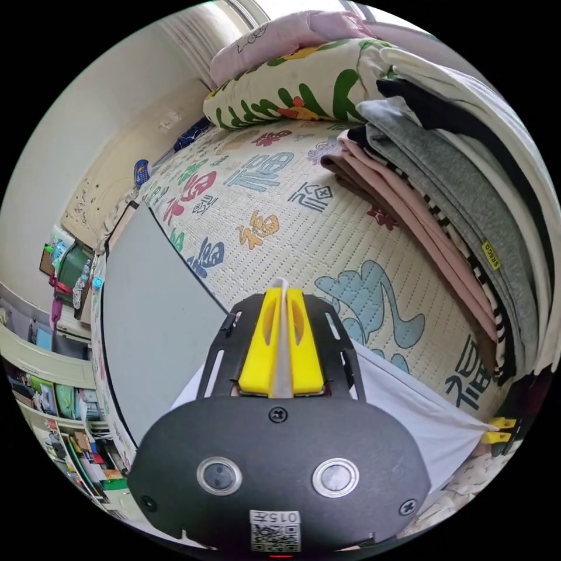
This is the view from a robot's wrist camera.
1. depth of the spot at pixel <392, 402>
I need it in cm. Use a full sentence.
The camera is separated from the spot at pixel <392, 402> by 15.7 centimetres.
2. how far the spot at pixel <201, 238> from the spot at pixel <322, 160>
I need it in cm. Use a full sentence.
The Euclidean distance from the spot at pixel <201, 238> to the spot at pixel <322, 160> measures 34.9 centimetres.
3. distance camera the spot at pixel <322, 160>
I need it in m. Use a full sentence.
The camera is separated from the spot at pixel <322, 160> by 0.292 metres.
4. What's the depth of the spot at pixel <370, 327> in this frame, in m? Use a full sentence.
The spot at pixel <370, 327> appears at a camera distance of 0.209 metres.
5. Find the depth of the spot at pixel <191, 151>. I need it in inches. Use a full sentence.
In this image, the depth of the spot at pixel <191, 151> is roughly 40.0 inches.
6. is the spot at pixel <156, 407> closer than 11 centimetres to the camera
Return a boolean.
False
